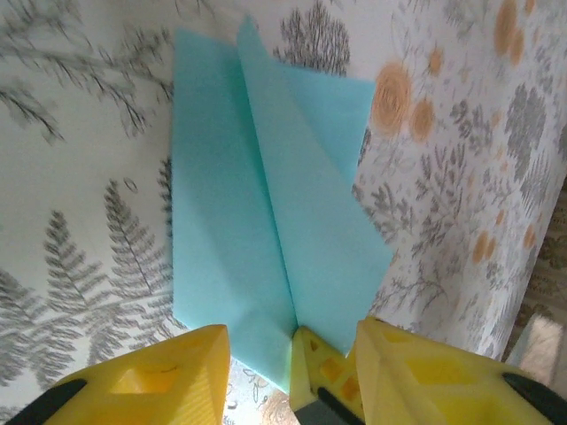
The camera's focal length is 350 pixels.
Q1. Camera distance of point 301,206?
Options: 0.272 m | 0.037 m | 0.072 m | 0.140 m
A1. 0.140 m

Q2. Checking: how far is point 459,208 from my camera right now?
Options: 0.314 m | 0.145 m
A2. 0.314 m

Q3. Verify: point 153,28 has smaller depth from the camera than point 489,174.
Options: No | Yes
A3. Yes

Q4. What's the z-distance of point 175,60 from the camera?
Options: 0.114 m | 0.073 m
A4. 0.114 m

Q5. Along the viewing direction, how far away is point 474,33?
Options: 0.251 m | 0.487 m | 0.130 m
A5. 0.251 m

